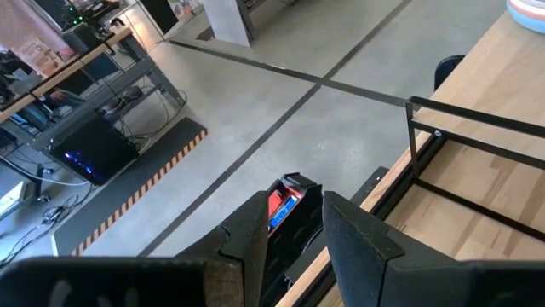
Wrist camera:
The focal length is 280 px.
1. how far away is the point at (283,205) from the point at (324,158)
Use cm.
70 centimetres.
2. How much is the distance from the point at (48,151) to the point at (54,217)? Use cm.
69 centimetres.
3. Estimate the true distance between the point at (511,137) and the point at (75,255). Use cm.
259 centimetres.
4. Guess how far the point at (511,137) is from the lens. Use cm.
27 centimetres.
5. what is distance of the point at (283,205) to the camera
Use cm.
108 centimetres.
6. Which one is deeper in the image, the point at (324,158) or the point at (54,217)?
The point at (54,217).
